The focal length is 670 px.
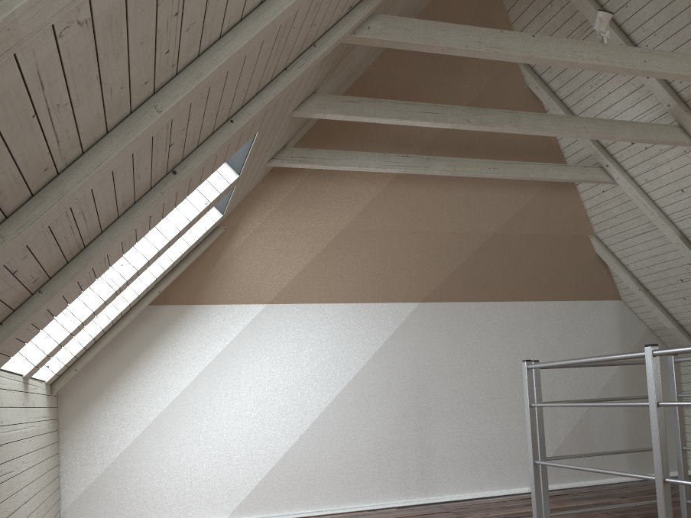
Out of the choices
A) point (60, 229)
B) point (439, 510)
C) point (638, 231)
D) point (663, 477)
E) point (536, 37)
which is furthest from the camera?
point (638, 231)

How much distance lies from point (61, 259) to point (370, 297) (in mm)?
2679

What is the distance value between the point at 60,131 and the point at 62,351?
2.38 metres

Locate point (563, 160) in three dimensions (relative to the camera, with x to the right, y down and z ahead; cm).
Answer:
(134, -59, 423)

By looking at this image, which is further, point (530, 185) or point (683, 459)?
point (530, 185)

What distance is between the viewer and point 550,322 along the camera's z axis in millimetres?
4648

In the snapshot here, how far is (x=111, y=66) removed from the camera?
1.13 meters

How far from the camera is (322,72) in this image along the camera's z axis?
2.70m

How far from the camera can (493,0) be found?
3.71 metres

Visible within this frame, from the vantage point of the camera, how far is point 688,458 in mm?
4734

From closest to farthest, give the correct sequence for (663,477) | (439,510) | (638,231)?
(663,477)
(439,510)
(638,231)

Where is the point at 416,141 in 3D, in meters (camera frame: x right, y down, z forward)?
(0.41, -0.65, 3.92)

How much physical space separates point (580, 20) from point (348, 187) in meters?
1.44

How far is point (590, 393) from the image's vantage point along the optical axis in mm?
4623

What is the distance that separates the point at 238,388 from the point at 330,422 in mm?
602

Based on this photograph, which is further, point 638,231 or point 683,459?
point 638,231

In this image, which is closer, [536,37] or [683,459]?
[536,37]

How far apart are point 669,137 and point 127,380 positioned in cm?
313

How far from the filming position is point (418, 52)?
3.72 meters

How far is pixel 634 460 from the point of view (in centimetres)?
462

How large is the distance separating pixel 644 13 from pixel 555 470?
2814mm

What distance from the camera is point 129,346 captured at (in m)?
3.82

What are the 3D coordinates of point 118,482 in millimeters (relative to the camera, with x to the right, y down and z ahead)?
(-1271, 1242, 3640)
